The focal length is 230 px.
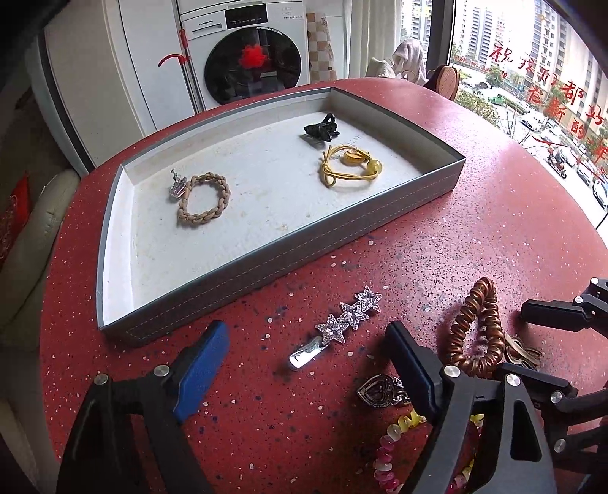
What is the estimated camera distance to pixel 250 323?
0.421 ft

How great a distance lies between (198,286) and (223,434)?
0.266 ft

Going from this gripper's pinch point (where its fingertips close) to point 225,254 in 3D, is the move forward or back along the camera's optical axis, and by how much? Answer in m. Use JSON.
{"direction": "forward", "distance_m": 0.021}

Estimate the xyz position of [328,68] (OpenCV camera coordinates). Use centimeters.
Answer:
(13.0, -111.5, 102.6)

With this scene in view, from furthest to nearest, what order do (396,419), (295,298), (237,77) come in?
(237,77) → (295,298) → (396,419)

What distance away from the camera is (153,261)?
0.504ft

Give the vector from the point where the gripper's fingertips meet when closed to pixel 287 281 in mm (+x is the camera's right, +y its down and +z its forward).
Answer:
(-11, -22, 12)

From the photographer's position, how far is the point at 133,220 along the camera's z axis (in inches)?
7.18

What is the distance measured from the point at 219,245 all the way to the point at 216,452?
133 millimetres

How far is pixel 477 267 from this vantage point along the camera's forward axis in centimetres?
13.8

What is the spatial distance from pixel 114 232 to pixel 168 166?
12.0 centimetres

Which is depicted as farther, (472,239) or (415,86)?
(415,86)

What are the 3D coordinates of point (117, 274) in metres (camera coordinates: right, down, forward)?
(-0.140, 0.010, 0.132)

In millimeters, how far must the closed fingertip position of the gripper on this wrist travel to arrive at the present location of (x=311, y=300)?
12

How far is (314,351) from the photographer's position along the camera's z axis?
11.1 centimetres

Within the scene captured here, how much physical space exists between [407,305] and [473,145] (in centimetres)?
27.7

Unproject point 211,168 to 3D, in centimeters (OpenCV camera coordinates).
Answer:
(-9.6, -9.3, 21.2)

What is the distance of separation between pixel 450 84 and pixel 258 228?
934 millimetres

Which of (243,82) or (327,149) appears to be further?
(243,82)

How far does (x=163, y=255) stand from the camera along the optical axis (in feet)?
0.511

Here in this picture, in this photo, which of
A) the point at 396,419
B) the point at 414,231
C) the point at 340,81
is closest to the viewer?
the point at 396,419

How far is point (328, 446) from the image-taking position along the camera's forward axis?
0.089 metres

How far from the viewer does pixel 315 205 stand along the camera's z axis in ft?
0.561

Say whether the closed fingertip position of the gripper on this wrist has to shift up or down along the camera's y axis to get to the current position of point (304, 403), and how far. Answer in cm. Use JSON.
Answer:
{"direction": "down", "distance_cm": 3.8}

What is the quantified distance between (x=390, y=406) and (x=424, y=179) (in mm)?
142

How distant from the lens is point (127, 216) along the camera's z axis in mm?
182

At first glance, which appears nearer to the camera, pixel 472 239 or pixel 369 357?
pixel 369 357
